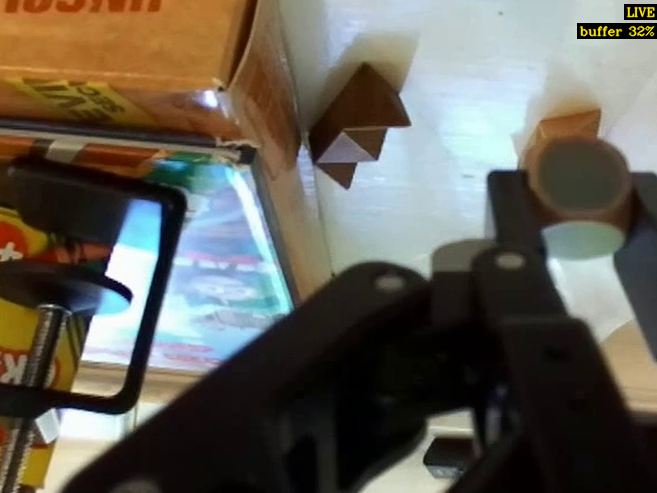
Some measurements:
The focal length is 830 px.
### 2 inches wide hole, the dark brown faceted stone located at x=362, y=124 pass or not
yes

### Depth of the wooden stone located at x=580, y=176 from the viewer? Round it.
6 inches

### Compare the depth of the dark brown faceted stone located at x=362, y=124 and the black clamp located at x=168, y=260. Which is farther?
the dark brown faceted stone

